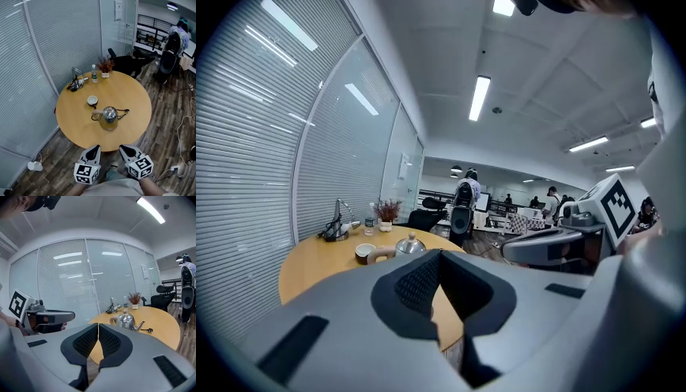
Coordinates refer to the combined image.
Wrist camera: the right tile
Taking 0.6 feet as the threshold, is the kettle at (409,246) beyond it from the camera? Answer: Yes.
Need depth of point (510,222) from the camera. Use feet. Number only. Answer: 10.7
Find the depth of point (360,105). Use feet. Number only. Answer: 2.6
